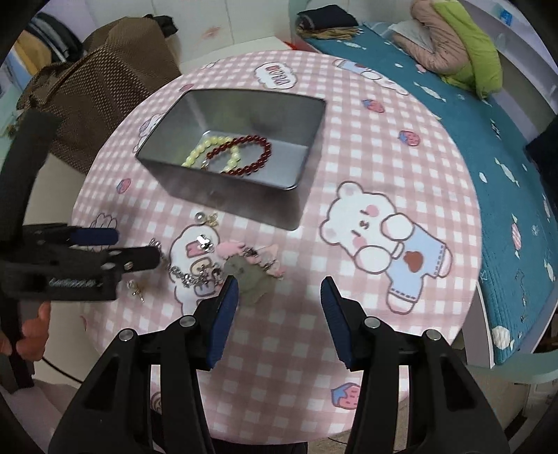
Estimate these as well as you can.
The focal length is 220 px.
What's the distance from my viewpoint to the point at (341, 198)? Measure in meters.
about 0.191 meters
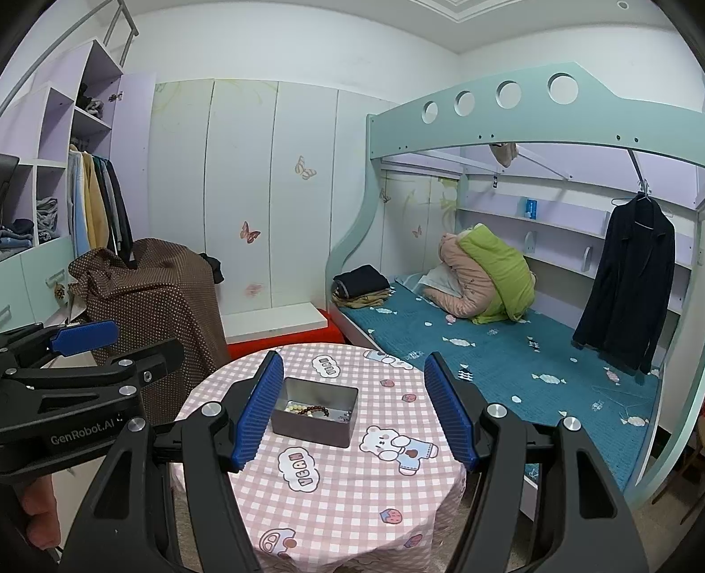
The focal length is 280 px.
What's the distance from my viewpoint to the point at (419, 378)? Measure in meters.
about 0.607 meters
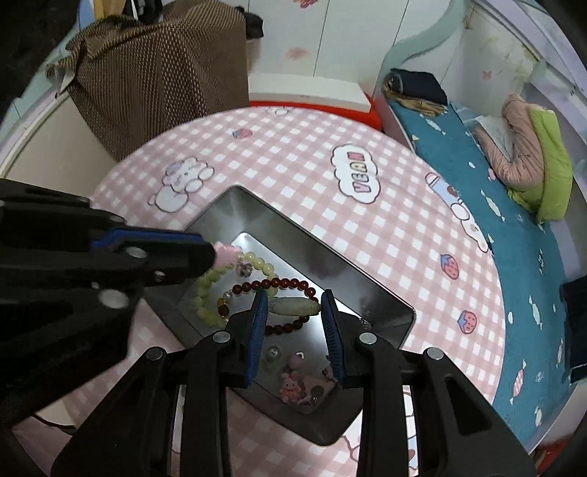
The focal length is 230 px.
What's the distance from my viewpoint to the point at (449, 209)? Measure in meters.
about 0.244 meters
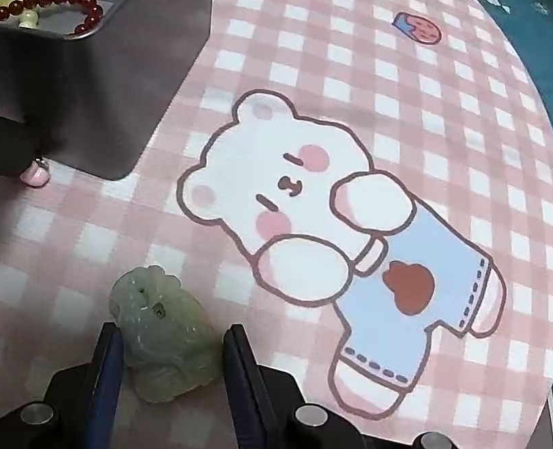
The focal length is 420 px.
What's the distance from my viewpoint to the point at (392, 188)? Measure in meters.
about 0.163 meters
